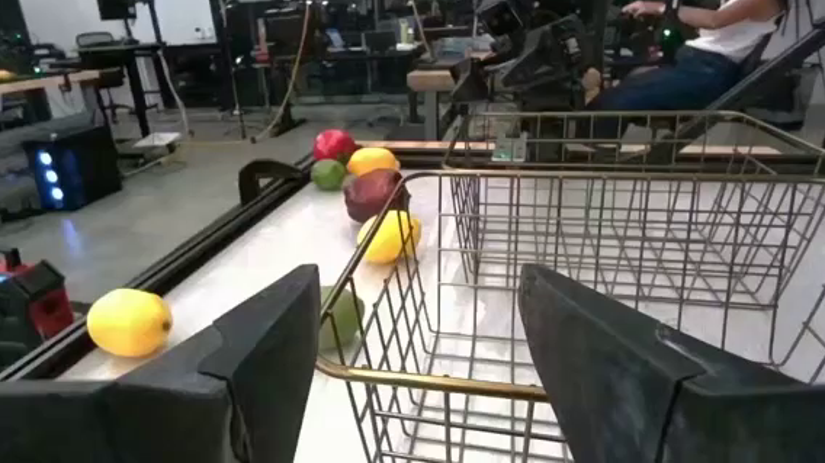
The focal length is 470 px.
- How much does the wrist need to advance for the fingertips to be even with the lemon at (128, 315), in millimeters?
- 202 mm
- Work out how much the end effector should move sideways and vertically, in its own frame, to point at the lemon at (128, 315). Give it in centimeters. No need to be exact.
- left 20 cm, down 14 cm
